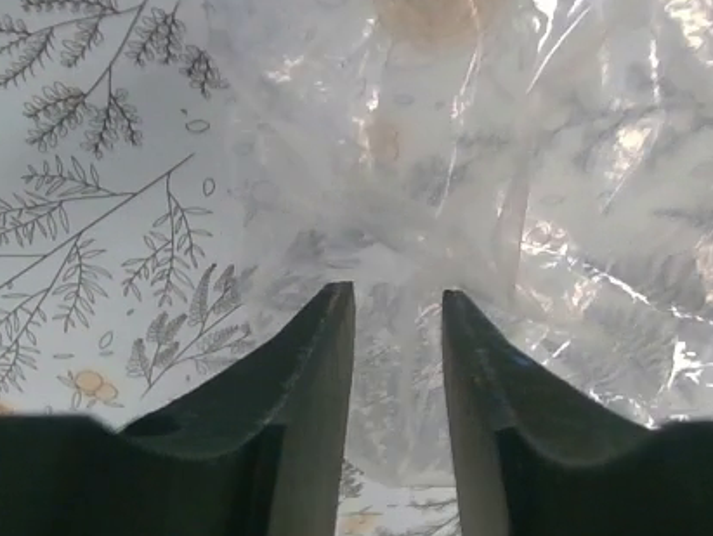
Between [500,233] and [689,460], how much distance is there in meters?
0.20

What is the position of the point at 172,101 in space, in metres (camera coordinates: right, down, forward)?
(-0.055, -0.050, 0.205)

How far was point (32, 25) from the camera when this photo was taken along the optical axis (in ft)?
0.63

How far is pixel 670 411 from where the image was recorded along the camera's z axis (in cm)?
27.8

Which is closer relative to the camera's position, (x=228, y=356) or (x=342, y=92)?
(x=342, y=92)

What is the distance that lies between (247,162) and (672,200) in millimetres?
143

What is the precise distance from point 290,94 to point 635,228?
0.413 feet

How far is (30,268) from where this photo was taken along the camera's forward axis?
9.34 inches

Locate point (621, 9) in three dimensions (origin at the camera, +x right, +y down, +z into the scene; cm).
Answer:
(7.8, -7.6, 19.0)

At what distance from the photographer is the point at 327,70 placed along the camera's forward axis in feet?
0.66

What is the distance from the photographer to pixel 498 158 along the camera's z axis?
21.6cm

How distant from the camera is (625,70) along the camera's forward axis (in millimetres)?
200

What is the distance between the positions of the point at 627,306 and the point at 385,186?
0.10m

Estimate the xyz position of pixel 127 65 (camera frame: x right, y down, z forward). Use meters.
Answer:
(-0.067, -0.059, 0.199)

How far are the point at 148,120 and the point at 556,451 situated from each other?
176 millimetres

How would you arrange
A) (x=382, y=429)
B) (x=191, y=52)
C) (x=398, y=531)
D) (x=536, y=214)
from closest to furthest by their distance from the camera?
1. (x=191, y=52)
2. (x=536, y=214)
3. (x=382, y=429)
4. (x=398, y=531)

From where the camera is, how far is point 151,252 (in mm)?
234

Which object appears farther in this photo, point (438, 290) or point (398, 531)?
point (398, 531)

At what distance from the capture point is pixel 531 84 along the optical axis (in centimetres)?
20.2

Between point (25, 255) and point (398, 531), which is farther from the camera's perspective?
point (398, 531)

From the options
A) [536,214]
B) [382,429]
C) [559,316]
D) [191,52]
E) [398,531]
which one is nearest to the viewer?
[191,52]

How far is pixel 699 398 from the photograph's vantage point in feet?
0.90

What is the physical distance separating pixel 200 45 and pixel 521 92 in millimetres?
97
